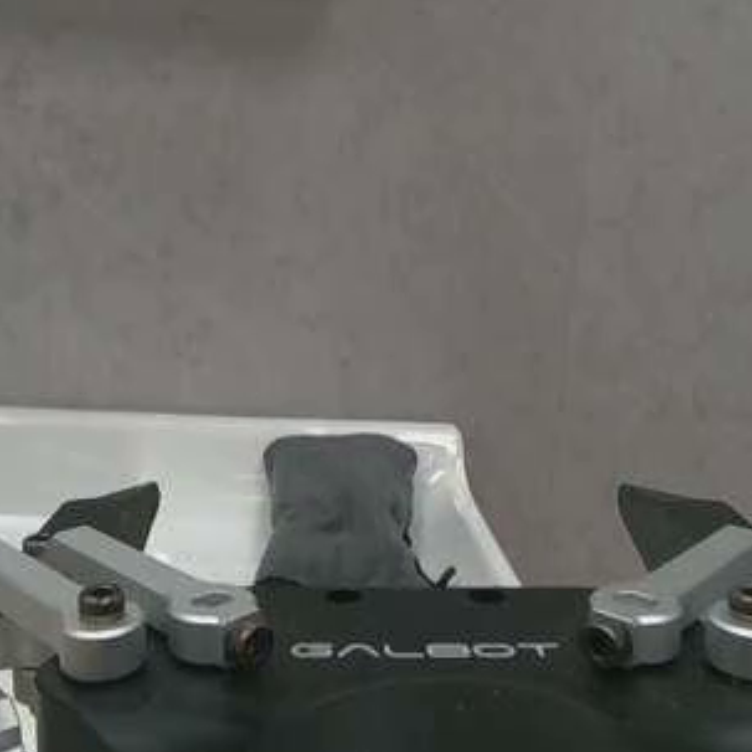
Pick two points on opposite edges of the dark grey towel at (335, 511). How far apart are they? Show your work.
True size ≈ 8.1 cm
Opposite edges: (271, 511), (410, 511)
Apparent size = 410 - 271 = 139 px
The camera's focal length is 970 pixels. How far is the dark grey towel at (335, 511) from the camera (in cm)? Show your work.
Depth = focal length * true size / apparent size = 970 * 8.1 / 139 = 56.5 cm
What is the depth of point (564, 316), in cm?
68.2
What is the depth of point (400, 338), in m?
0.672
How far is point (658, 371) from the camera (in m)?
0.696
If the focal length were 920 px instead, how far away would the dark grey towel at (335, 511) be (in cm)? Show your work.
Depth = focal length * true size / apparent size = 920 * 8.1 / 139 = 53.6 cm
